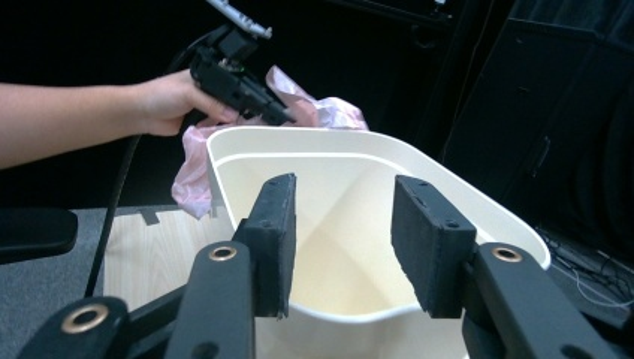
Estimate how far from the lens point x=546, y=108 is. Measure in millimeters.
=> 1463 mm.
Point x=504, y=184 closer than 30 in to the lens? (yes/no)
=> No.
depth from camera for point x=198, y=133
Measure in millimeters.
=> 358 mm.
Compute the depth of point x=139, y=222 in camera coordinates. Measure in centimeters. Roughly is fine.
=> 56 cm.
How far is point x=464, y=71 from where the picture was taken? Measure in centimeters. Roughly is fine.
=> 156 cm.
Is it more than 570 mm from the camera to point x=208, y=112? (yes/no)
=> No.
